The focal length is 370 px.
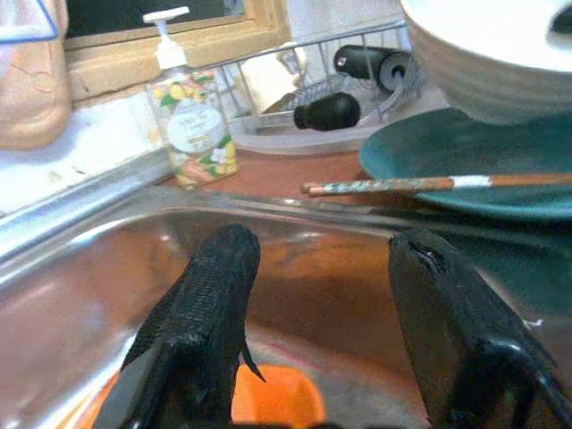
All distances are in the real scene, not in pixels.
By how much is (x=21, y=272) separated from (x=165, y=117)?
7.81 inches

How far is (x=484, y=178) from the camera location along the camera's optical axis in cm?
21.1

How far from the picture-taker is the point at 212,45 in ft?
1.90

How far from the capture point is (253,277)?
0.306ft

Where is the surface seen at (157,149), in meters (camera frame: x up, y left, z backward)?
(0.092, 0.182, -0.498)

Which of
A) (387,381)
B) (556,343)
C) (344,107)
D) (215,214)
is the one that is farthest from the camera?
(344,107)

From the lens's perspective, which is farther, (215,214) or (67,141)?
(67,141)

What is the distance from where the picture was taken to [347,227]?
271 mm

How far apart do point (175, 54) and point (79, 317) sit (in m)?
0.28

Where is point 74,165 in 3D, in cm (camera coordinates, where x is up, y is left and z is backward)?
(6.0, 25.1, -42.0)

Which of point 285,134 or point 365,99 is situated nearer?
point 285,134

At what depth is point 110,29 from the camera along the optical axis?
1.646 feet

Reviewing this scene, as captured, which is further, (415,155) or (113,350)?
(113,350)

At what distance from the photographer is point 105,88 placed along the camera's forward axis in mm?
447

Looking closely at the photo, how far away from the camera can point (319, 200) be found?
0.32 m

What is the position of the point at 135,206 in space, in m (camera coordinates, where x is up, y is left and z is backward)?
(0.010, 0.165, -0.387)

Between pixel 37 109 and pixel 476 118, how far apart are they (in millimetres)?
407

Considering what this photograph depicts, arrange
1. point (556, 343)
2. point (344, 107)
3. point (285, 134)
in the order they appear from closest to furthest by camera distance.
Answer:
1. point (556, 343)
2. point (344, 107)
3. point (285, 134)

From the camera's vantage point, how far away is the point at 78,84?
0.42m

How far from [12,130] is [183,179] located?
0.17 metres

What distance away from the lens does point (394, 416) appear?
282 mm

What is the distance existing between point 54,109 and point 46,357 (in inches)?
9.87

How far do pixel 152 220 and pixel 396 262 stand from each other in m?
0.32
